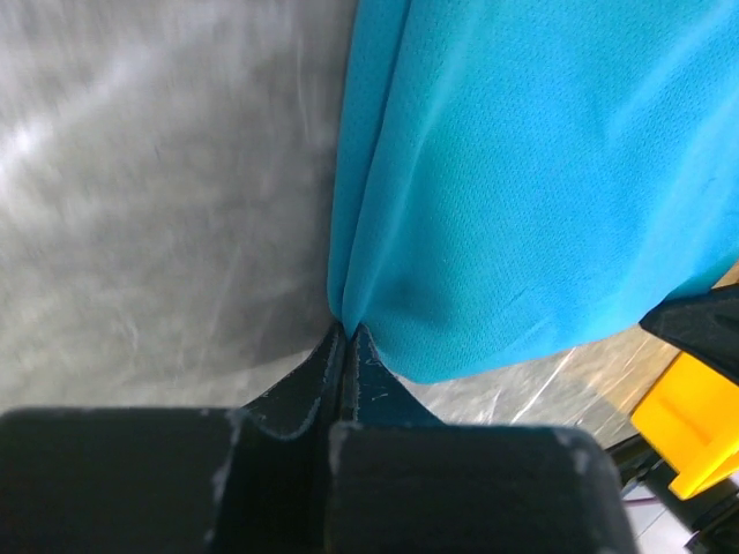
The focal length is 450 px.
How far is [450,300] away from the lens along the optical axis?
0.143 metres

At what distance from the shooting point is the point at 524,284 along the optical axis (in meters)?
0.155

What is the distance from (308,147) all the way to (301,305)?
0.162 ft

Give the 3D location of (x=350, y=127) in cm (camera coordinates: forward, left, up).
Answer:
(10.9, 0.4, 3.7)

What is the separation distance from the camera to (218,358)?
0.136 meters

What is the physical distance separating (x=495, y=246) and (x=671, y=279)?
122 mm

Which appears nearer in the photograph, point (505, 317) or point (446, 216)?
point (446, 216)

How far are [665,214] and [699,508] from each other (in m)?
0.372

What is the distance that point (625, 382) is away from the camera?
307 millimetres

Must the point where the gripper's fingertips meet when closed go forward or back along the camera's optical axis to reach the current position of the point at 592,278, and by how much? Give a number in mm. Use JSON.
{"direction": "forward", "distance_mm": 21}

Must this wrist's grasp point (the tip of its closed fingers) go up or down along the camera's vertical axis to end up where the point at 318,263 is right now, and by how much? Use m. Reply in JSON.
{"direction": "up", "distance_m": 0.022}

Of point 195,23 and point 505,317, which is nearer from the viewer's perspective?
point 195,23

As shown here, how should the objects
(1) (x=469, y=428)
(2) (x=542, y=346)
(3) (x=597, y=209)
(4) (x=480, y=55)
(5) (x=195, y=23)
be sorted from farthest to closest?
1. (2) (x=542, y=346)
2. (3) (x=597, y=209)
3. (4) (x=480, y=55)
4. (5) (x=195, y=23)
5. (1) (x=469, y=428)

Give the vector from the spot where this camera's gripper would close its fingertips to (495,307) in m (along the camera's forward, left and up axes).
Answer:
(0.002, -0.049, 0.008)

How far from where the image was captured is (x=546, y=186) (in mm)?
140

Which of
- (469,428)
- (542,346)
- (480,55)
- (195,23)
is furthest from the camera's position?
(542,346)

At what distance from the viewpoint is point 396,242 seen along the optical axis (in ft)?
0.431

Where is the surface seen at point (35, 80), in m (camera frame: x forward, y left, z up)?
(0.080, 0.059, 0.036)

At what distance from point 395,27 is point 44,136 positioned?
0.075 meters

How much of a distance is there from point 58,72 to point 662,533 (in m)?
1.138

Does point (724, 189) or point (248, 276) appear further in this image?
point (724, 189)

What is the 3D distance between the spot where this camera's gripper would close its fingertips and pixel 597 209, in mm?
95

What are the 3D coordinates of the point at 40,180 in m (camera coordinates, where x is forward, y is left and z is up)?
(0.089, 0.065, 0.020)

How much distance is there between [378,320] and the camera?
0.478ft

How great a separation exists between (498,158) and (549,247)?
4.3 cm

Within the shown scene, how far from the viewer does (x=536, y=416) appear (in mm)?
272

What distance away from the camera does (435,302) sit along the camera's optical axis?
0.144 m
